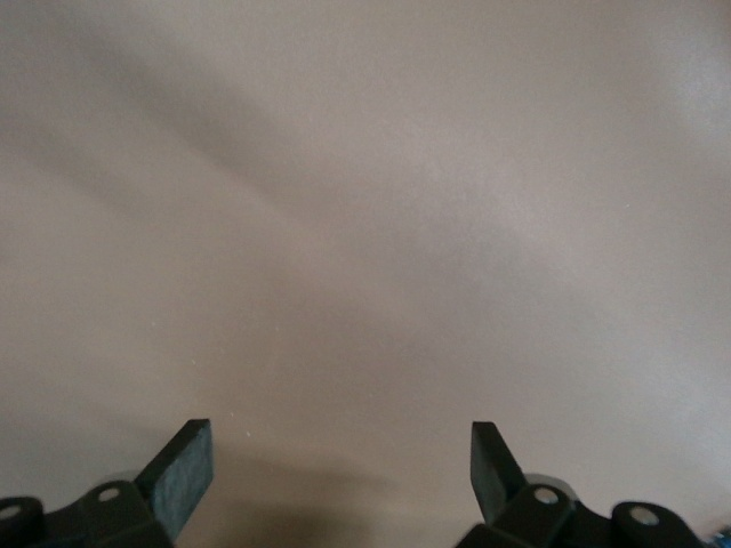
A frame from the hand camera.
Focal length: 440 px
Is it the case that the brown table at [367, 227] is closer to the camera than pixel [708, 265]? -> Yes
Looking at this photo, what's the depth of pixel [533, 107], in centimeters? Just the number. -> 28.9
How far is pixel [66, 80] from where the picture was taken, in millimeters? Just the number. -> 244
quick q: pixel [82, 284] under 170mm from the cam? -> No
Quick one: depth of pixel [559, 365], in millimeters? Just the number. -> 392
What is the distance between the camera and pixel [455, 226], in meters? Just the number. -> 0.318
